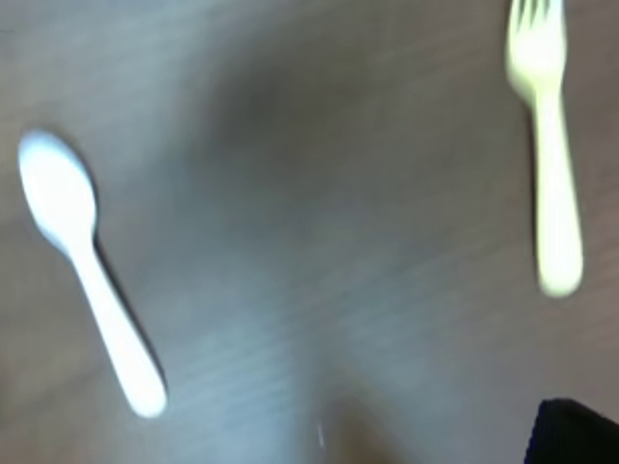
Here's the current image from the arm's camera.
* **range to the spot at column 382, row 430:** 38.9 cm.
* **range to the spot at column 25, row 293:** 33.6 cm.
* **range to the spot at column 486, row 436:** 39.7 cm.
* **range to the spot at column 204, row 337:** 35.7 cm.
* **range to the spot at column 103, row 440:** 37.3 cm.
